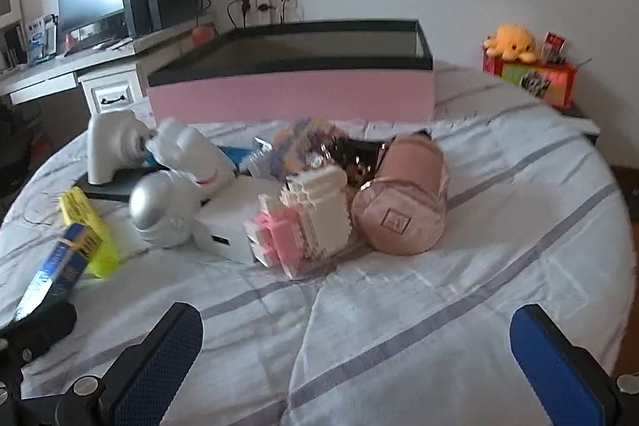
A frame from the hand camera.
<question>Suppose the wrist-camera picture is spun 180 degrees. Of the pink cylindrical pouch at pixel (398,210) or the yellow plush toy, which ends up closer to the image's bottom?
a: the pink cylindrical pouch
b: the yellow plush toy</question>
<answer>b</answer>
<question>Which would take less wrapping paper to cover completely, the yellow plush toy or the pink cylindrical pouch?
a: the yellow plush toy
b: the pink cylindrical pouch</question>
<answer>b</answer>
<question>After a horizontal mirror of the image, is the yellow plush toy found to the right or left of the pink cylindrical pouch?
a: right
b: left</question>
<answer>b</answer>
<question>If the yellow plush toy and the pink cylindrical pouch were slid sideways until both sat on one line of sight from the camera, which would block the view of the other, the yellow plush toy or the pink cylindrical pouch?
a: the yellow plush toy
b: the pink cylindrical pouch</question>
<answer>b</answer>
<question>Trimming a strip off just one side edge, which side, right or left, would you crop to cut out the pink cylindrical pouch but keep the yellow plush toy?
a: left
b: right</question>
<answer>a</answer>
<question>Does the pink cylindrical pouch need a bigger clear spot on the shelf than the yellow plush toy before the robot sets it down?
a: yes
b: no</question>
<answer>b</answer>
